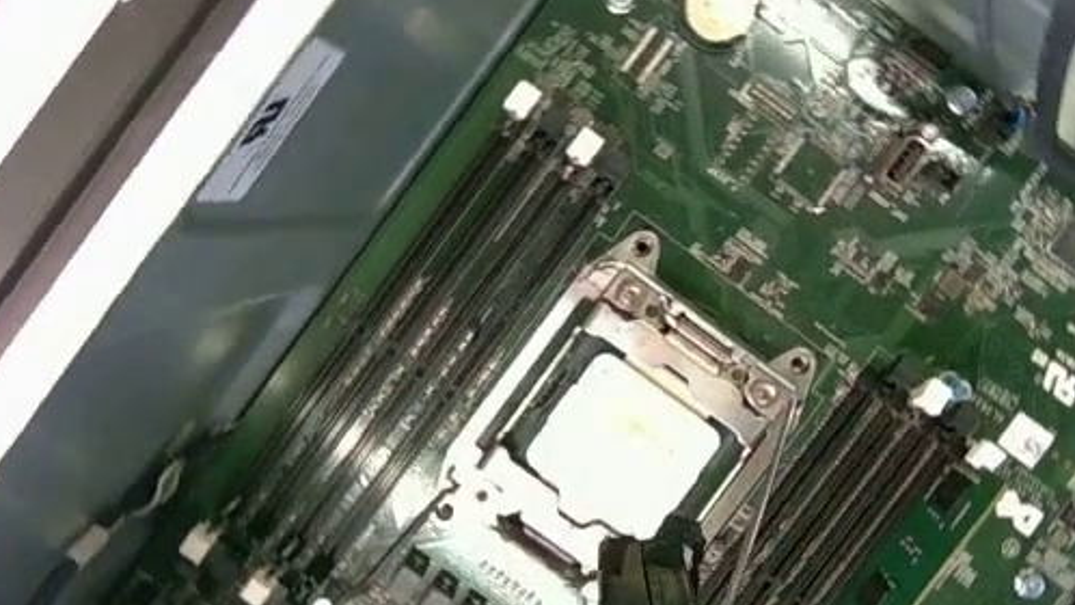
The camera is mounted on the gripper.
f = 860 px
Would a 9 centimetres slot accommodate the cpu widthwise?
yes
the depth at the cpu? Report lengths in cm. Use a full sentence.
By my estimate, the cpu is 23.8 centimetres from the camera.
